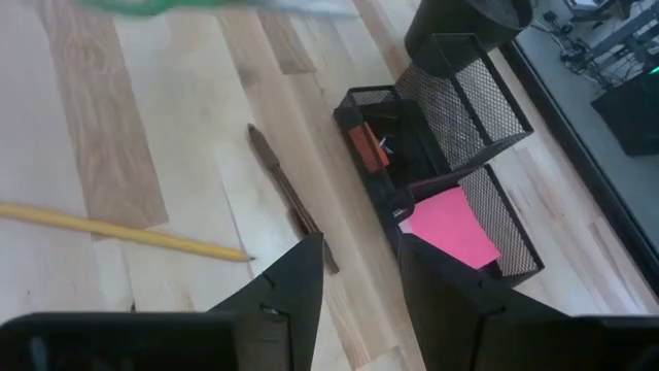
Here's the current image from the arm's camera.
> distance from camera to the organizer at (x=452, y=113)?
Approx. 27.0 cm.
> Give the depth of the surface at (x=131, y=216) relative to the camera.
Approx. 22.9 cm.
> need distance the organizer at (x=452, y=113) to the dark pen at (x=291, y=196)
Approx. 14.6 cm.
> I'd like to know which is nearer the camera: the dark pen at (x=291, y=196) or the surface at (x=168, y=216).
The surface at (x=168, y=216).
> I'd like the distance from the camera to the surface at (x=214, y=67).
Approx. 30.1 cm.
